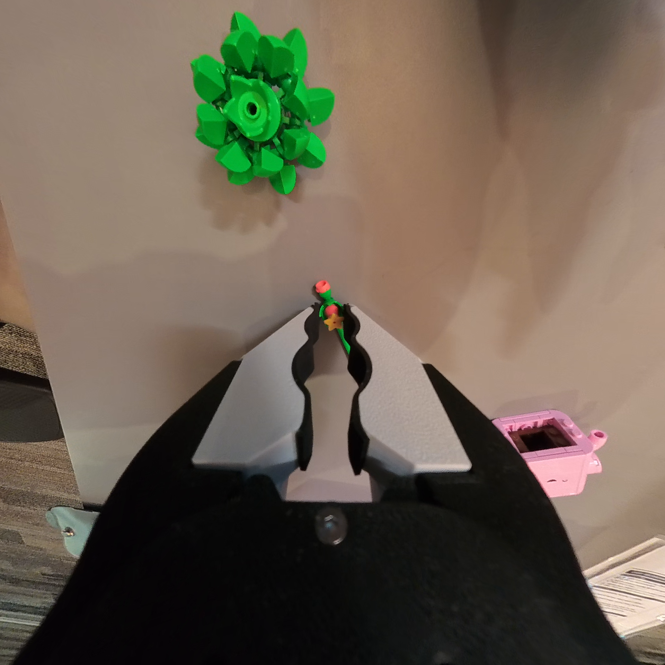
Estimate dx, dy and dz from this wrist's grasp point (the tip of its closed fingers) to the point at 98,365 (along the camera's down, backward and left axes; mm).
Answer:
(37, -33, 155)

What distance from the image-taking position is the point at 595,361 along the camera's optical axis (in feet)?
0.566

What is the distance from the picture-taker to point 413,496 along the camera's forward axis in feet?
0.188

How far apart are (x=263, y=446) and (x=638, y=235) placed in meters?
0.193

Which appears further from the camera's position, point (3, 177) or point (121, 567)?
point (3, 177)

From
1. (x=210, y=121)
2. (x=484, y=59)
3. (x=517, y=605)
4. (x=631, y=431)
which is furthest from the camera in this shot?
(x=631, y=431)

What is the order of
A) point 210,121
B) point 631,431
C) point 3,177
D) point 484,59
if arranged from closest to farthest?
point 210,121, point 484,59, point 3,177, point 631,431

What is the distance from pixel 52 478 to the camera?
4.803 feet

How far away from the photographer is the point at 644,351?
0.167 m

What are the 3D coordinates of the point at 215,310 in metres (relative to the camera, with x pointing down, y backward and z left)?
(-0.013, -0.162, 0.068)

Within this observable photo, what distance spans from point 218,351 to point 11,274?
0.501ft

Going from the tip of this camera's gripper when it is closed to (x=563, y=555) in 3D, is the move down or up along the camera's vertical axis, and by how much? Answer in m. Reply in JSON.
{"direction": "down", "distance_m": 0.054}

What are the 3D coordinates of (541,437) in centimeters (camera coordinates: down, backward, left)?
(7.1, -19.0, -14.2)

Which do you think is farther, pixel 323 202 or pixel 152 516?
pixel 323 202

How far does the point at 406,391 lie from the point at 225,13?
0.148 meters

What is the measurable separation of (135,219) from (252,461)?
138mm

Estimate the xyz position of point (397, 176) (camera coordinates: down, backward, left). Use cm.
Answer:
(-7.1, -12.6, -2.9)

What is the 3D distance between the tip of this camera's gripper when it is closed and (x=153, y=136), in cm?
10.9

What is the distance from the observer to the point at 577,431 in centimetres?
17.4

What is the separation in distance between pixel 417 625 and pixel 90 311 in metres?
0.206

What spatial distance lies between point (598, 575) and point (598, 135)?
1.475ft

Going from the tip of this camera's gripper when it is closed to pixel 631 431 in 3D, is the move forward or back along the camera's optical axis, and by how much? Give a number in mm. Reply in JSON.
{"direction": "forward", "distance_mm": 49}

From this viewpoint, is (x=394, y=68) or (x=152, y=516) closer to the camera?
(x=152, y=516)

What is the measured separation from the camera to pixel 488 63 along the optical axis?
0.106 meters

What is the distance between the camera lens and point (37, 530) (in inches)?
67.65

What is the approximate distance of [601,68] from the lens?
0.106 metres

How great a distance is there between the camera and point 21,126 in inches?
4.72
